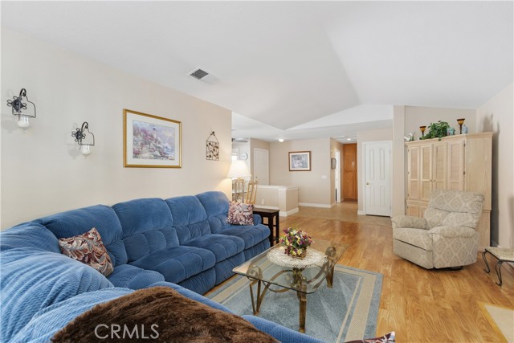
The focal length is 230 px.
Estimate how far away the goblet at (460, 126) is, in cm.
380.0
